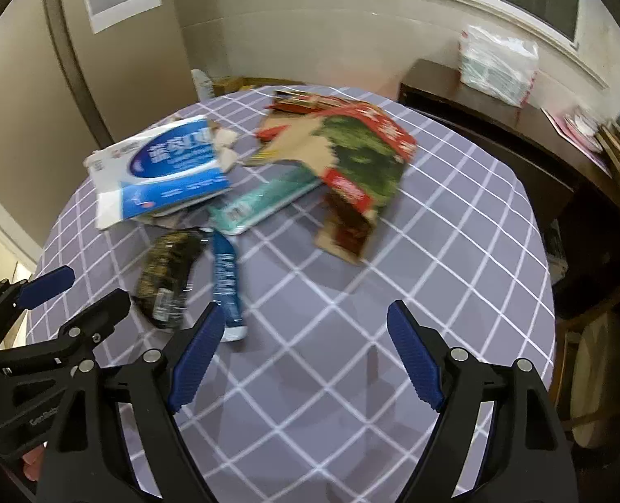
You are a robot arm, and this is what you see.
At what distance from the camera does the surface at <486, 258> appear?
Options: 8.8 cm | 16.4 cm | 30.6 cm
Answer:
16.4 cm
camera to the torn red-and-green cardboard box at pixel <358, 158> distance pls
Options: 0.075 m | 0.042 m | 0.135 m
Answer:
0.135 m
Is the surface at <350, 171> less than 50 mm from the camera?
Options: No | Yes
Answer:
No
